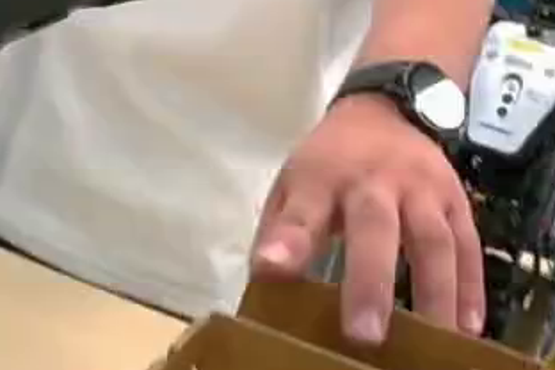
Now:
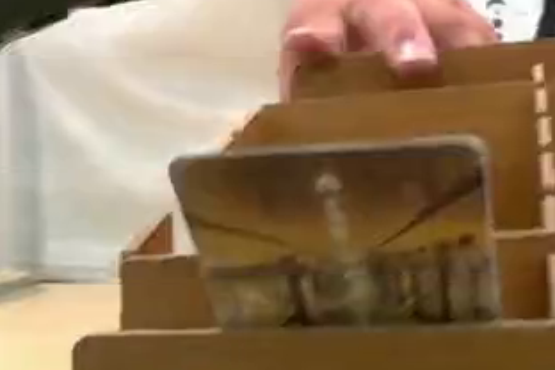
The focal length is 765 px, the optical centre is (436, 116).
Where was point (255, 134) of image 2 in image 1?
[195, 347]
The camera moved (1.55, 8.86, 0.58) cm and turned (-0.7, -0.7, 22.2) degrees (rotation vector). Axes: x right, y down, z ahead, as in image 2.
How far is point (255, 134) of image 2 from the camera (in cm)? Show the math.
Match in image 1: (195, 347)
Lens distortion: small
Without the rotation = (195, 347) rotated by (0.7, 0.7, -22.2) degrees = (308, 408)
Parallax in y = 408 − 134 = 274 px
Pixels from centre = 408 − 116 = 292 px
Depth = (focal length × move down − pixels from centre × move ahead) ÷ parallax = (765 × 8.86 − 292 × 0.58) ÷ 274 = (6777.9 − 169.36) ÷ 274 = 6608.54 ÷ 274 = 24.1 cm
